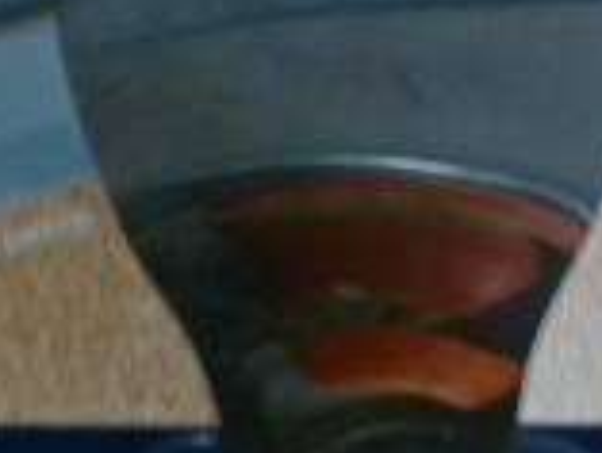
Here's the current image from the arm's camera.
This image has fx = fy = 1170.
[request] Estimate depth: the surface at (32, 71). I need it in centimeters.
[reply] Approximately 16.4 cm.
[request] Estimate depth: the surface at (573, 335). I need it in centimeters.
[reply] Approximately 24.6 cm.
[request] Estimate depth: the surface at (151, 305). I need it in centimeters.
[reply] Approximately 23.4 cm.
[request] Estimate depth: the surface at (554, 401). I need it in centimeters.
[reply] Approximately 24.4 cm.
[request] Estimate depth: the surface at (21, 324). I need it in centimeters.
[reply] Approximately 22.9 cm.
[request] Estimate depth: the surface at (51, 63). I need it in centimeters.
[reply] Approximately 16.5 cm.
